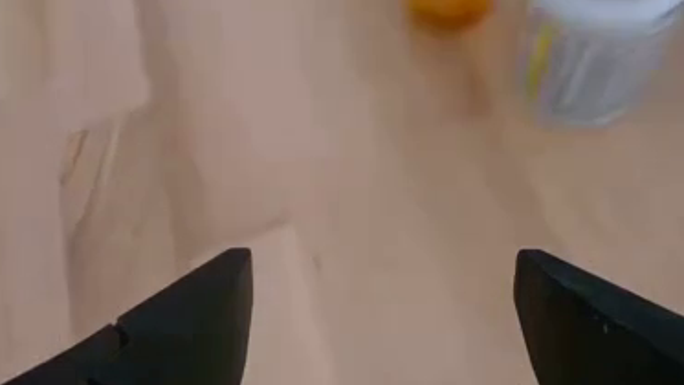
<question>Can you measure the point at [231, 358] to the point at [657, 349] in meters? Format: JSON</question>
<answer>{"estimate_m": 0.058}</answer>
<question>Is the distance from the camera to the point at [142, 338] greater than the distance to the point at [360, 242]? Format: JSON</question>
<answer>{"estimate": false}</answer>
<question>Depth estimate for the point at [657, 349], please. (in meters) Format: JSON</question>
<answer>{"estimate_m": 0.069}</answer>
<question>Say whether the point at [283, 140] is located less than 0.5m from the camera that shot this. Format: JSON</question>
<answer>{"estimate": true}</answer>
